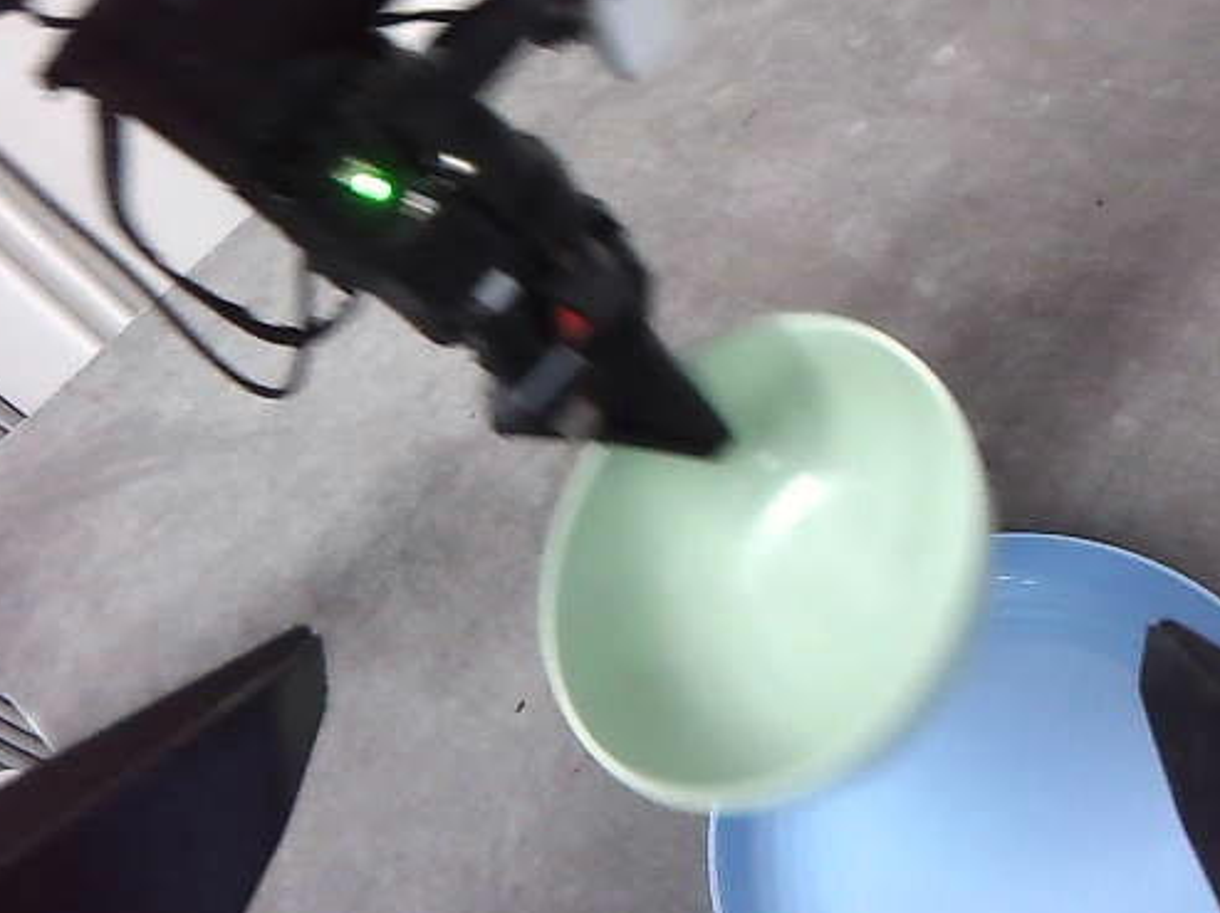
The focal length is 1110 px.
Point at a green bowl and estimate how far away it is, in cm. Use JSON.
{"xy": [758, 607], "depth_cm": 35.5}
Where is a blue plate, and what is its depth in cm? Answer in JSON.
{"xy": [1013, 852], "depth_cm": 36.8}
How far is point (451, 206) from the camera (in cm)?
28.5
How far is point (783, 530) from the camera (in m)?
0.36
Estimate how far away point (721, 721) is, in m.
0.33
